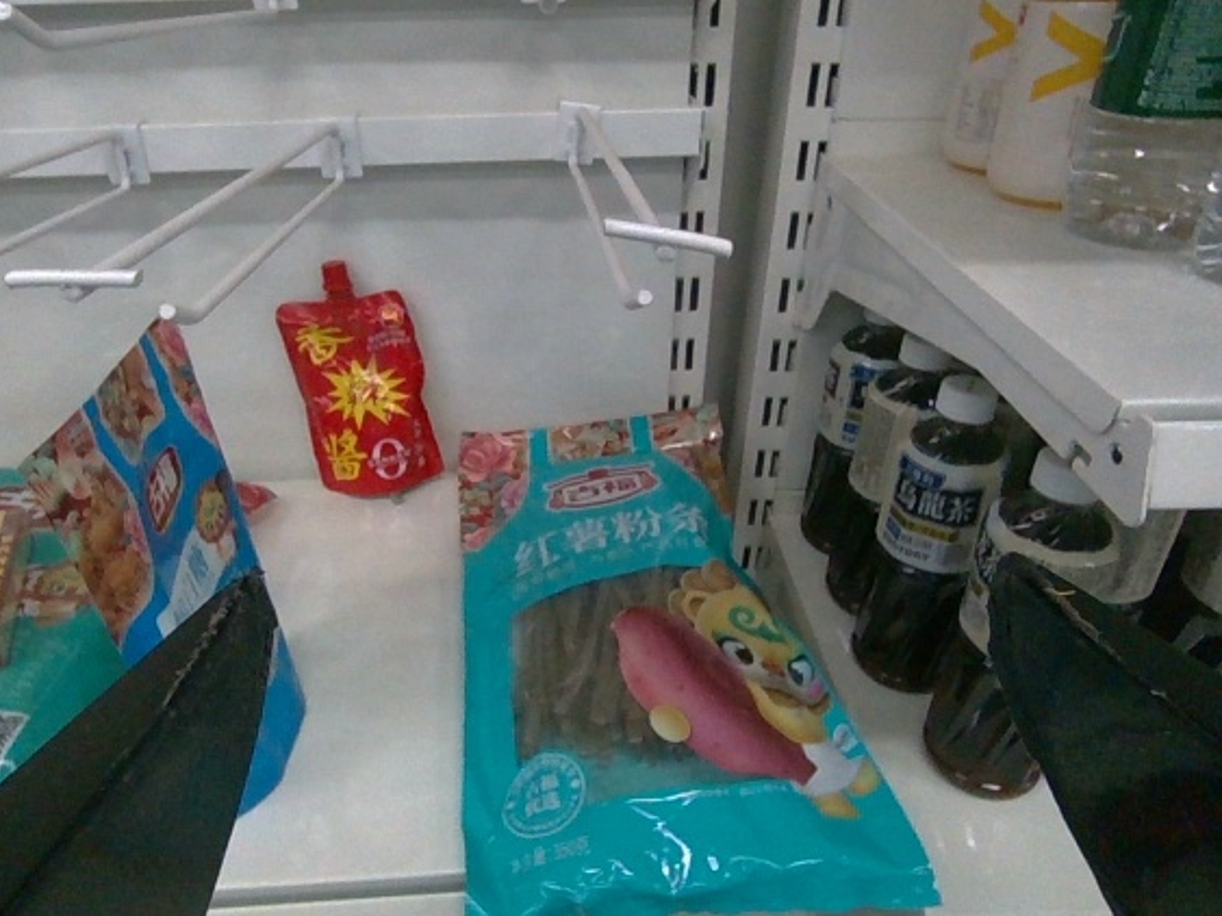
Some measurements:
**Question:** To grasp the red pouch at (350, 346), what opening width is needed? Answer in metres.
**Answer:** I'd say 0.093 m.

